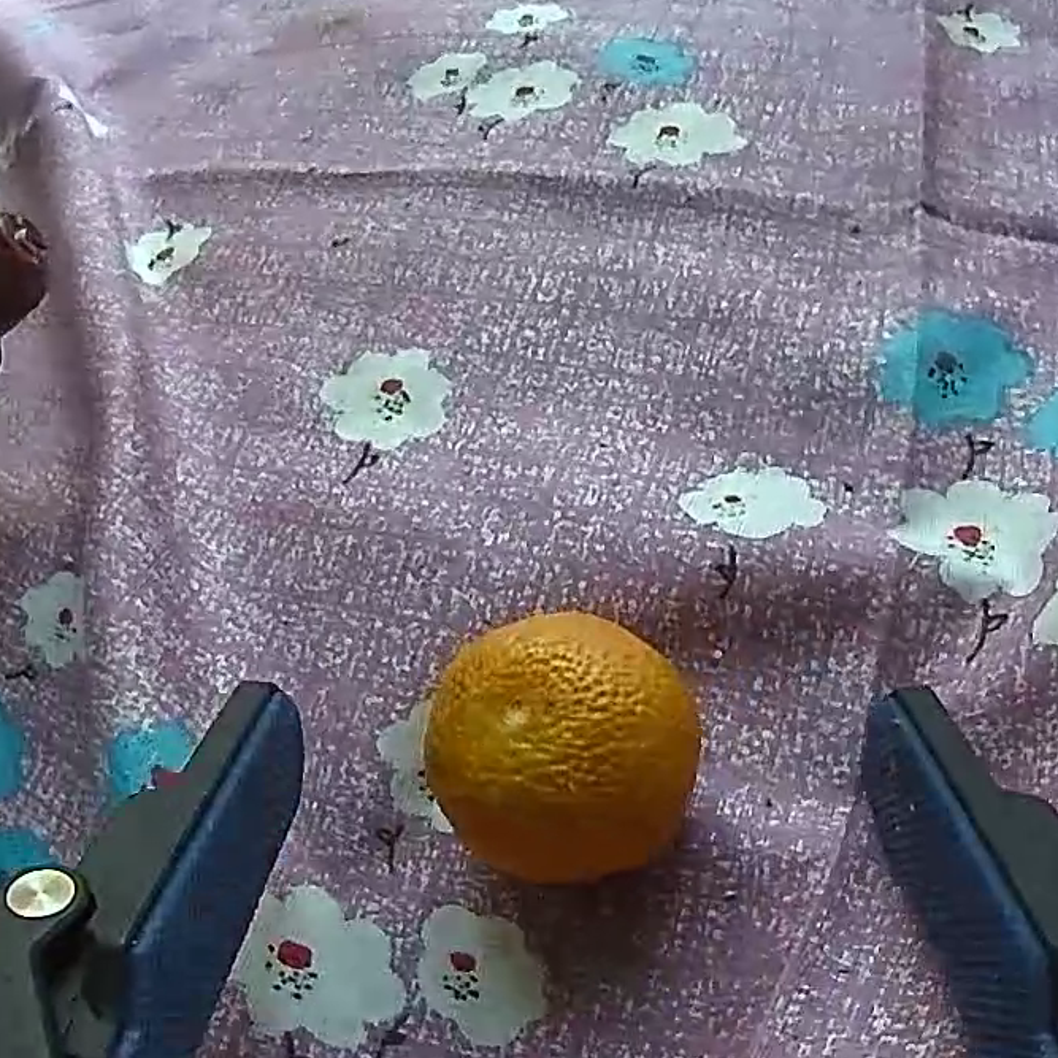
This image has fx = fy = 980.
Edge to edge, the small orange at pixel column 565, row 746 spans 32 mm.
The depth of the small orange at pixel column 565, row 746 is 100 mm.
